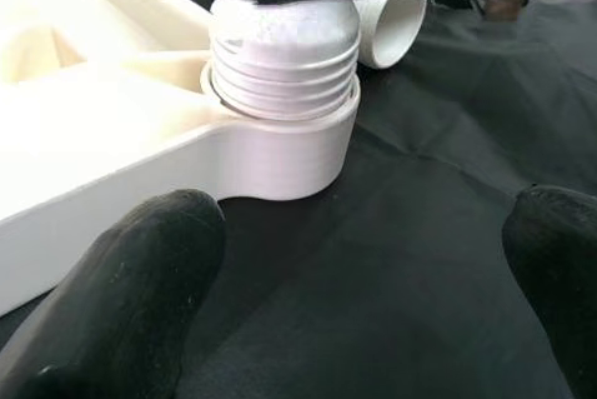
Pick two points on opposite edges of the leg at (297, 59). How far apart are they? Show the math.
True size ≈ 4.3 cm
Edge pixels: (210, 56), (356, 62)
Size in the image = √((356 - 210)² + (62 - 56)²) = 146 px
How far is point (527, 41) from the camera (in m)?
0.341
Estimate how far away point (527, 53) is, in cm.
32.7
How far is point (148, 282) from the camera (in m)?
0.068
